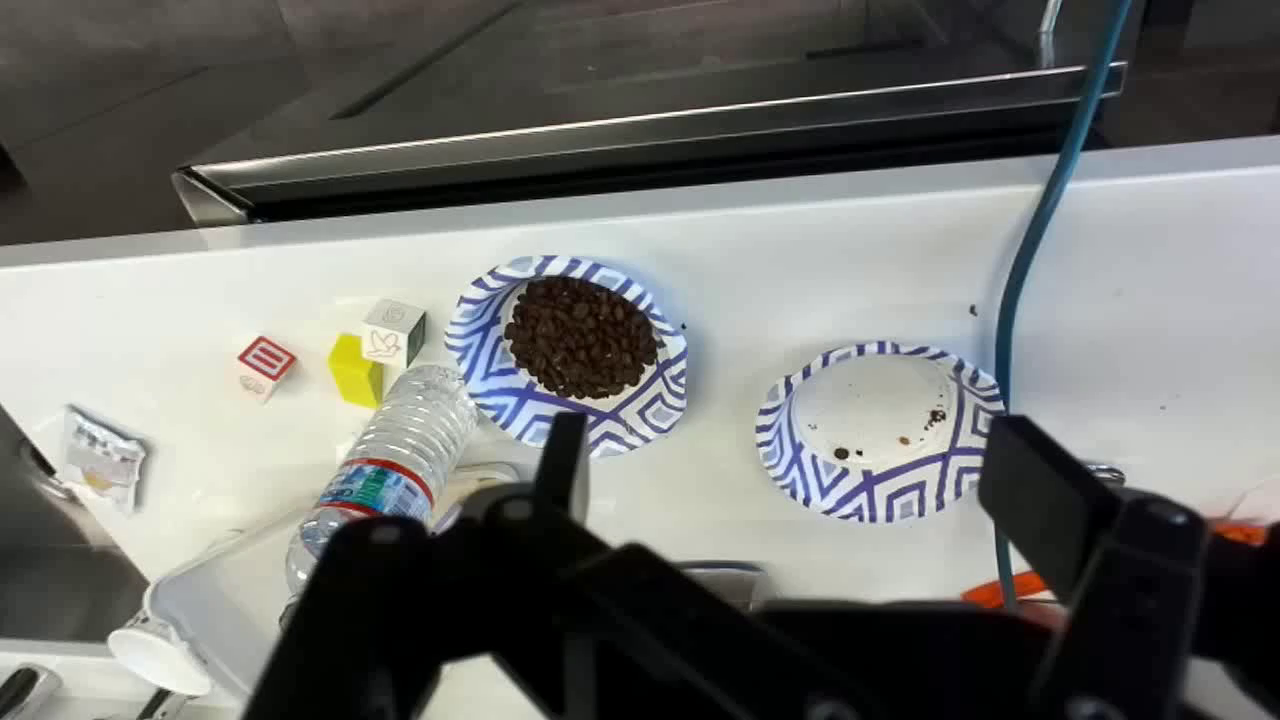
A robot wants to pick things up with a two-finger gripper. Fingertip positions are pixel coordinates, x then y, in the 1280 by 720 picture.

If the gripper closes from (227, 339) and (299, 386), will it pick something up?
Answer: Yes

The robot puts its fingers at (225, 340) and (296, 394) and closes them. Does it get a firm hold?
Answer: Yes

